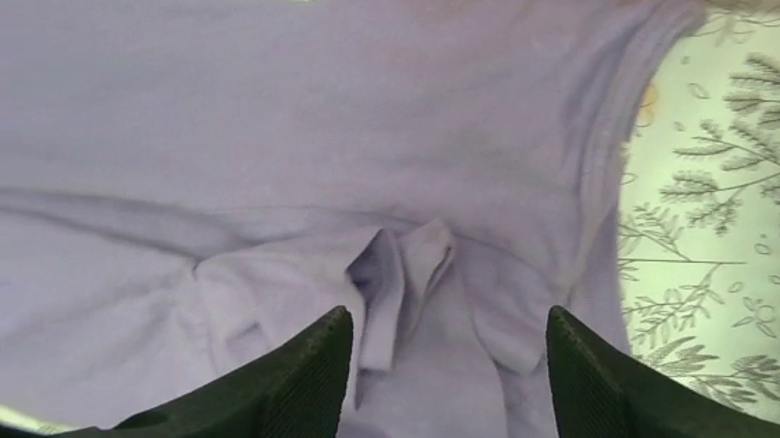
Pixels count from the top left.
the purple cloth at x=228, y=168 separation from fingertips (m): 0.18
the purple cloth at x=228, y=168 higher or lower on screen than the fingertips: higher
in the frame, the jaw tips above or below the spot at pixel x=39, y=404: above
